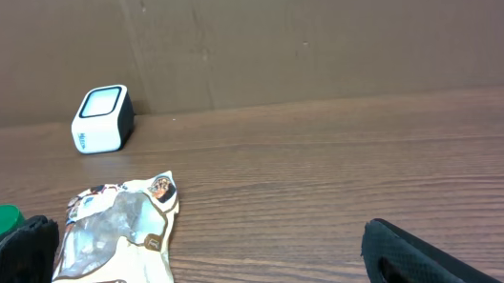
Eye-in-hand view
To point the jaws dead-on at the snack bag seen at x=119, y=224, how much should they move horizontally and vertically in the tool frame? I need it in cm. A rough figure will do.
11 centimeters left and 18 centimeters down.

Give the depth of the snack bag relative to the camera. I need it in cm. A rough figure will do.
~34 centimeters.

